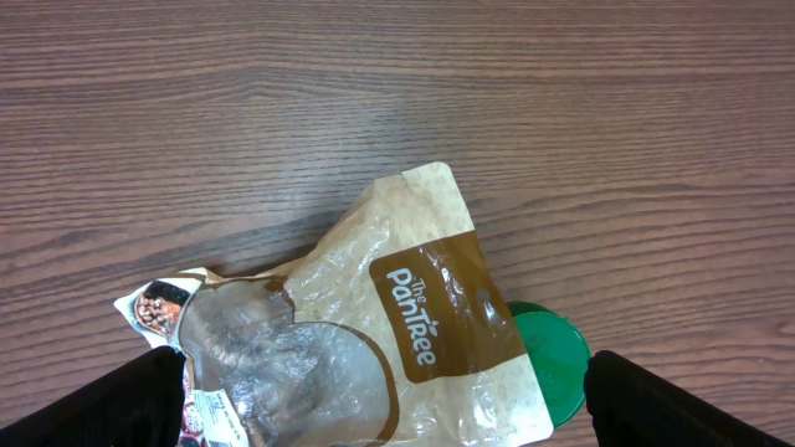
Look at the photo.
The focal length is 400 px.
- how wide the green-lidded jar is? Reply in plain English.
- It measures about 3.1cm.
- For this image, determine the depth of the green-lidded jar. Reply in plain English.
- Around 21.0cm.
- Longest side of the green-lidded jar — how long? Reply in plain English.
- I make the green-lidded jar about 5.8cm.
